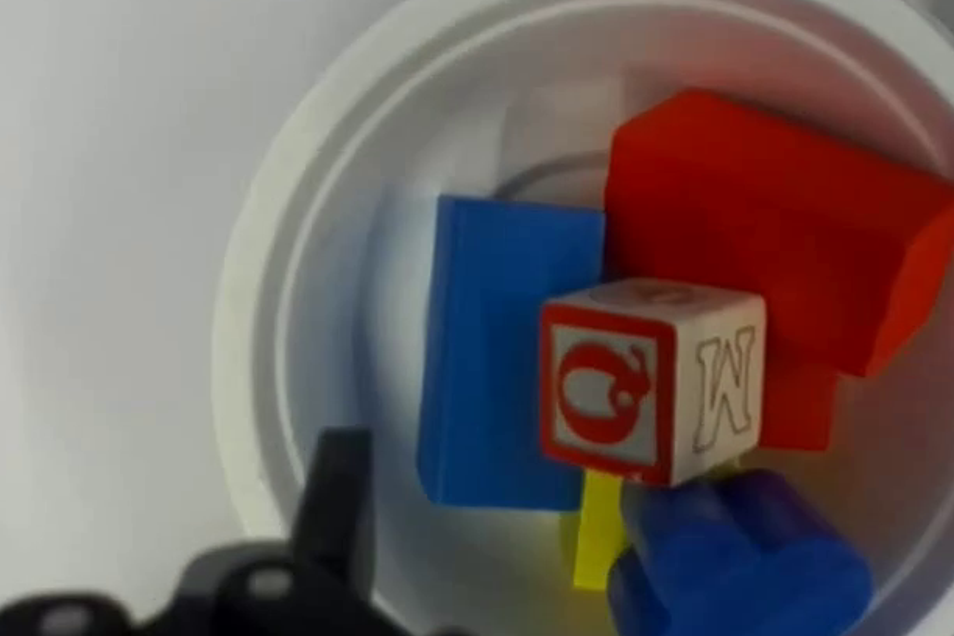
### Looking at this photo, what's the depth of the white bowl seen at x=473, y=102? Report lengths in mm. Roughly is fine. Format: JSON
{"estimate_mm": 239}

### I need the width of the letter cube seen at x=652, y=343. Report lengths in mm. Roughly is fine. Format: JSON
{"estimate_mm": 42}

